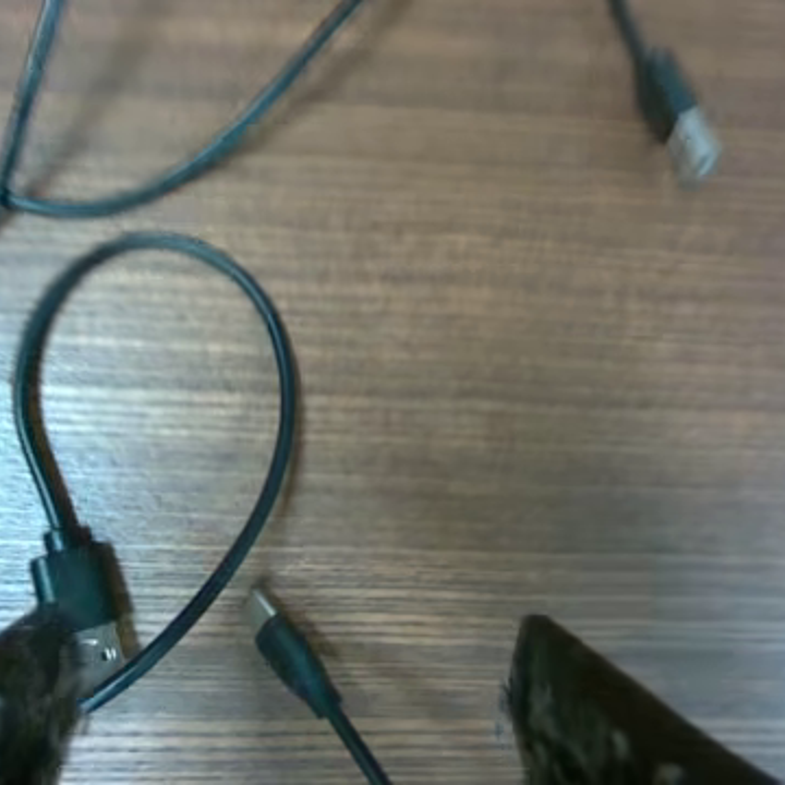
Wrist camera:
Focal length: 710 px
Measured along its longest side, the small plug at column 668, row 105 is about 3.3 cm.
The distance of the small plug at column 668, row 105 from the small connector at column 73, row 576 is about 17.6 cm.
